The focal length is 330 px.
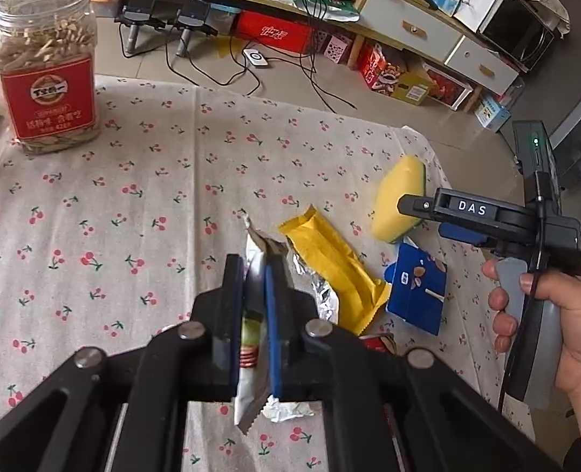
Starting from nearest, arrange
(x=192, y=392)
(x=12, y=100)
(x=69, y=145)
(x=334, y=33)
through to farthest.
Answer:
(x=192, y=392) → (x=12, y=100) → (x=69, y=145) → (x=334, y=33)

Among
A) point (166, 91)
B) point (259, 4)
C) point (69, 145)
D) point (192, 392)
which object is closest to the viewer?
point (192, 392)

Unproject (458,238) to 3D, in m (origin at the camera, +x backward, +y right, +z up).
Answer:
(-0.326, 0.181, -0.008)

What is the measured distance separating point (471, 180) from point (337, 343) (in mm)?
1328

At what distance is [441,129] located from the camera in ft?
4.207

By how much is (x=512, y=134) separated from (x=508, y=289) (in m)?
1.771

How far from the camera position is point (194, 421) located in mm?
205

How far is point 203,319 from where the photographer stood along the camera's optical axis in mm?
84

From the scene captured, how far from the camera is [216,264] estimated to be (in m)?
0.274

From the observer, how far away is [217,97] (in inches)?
14.42

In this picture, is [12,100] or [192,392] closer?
[192,392]

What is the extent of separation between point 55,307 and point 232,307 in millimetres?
198

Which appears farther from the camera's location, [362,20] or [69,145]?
[362,20]

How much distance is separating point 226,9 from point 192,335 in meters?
1.161

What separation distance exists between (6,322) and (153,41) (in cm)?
101.1

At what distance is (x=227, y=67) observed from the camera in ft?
3.053

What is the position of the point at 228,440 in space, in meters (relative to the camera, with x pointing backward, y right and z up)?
(-0.208, -0.040, -0.153)

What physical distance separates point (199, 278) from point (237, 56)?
96.1 cm

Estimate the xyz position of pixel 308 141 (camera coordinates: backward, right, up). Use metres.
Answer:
(-0.394, 0.023, 0.115)

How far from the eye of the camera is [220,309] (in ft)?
0.271

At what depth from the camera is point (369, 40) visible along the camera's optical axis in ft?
3.673

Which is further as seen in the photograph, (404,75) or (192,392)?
(404,75)

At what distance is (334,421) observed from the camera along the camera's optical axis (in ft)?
0.177
